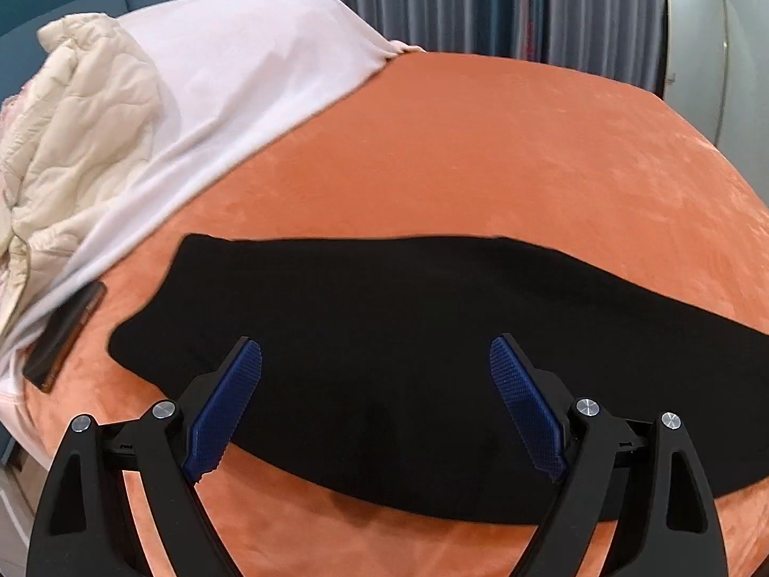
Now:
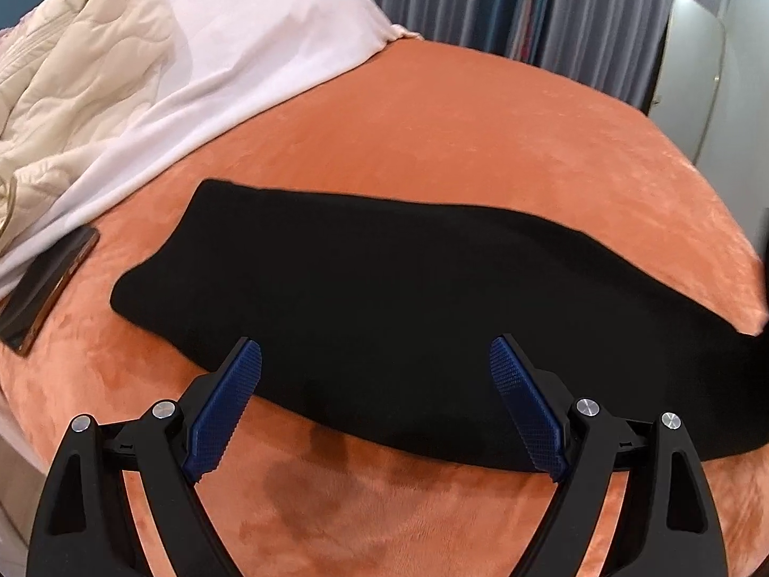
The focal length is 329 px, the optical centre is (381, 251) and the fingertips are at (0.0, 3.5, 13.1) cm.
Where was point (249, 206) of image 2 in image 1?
[222, 257]
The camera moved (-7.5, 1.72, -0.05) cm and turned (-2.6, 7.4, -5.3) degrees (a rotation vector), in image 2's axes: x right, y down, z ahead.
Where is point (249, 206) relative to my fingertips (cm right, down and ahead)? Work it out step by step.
Match in image 1: (222, 257)
Lens distortion: too large to triangulate
Estimated depth ≈ 26.8 cm
Right of the camera ≈ -11.4 cm
Down from the camera ≈ -3.9 cm
Offset = (right, down, depth) - fingertips = (-11.4, -3.9, 26.8) - (0.0, 3.5, 13.1) = (-11.4, -7.4, 13.7) cm
Is that point where the fingertips would close? no
